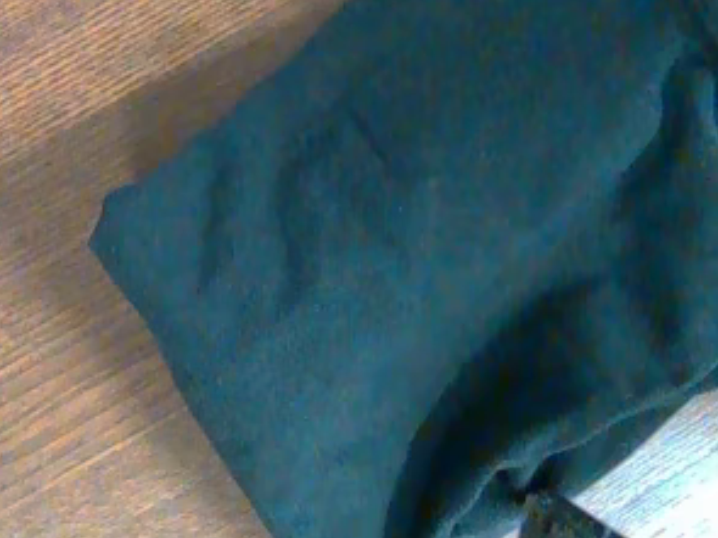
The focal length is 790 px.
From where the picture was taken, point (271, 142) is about 10.1 inches away.
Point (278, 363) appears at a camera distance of 9.7 inches.
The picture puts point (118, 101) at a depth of 10.6 inches.
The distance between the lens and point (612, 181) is 10.7 inches.
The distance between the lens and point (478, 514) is 11.1 inches.
